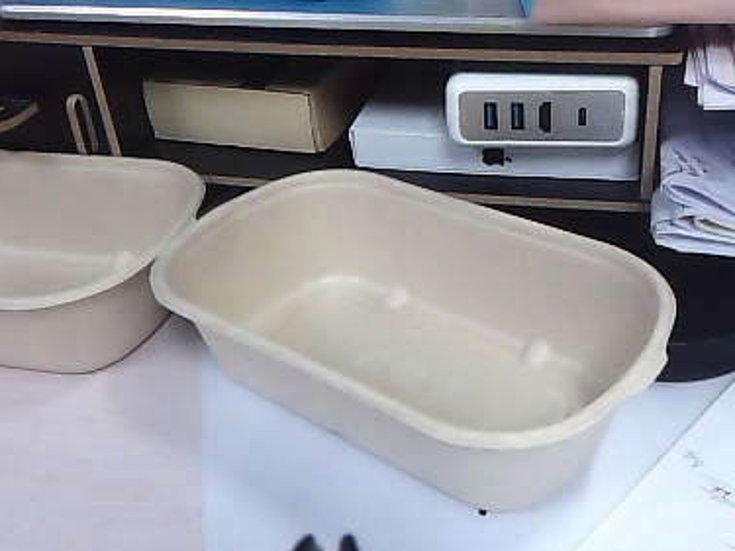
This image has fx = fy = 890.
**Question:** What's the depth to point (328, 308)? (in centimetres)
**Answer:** 39.0

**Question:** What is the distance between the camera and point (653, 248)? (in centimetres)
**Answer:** 36.6

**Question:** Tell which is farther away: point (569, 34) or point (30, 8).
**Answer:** point (30, 8)

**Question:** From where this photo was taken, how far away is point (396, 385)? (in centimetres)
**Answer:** 34.5

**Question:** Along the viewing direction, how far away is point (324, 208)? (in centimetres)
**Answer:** 39.1

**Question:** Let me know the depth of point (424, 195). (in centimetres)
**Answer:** 37.2

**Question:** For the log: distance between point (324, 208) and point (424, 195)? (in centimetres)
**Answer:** 4.7

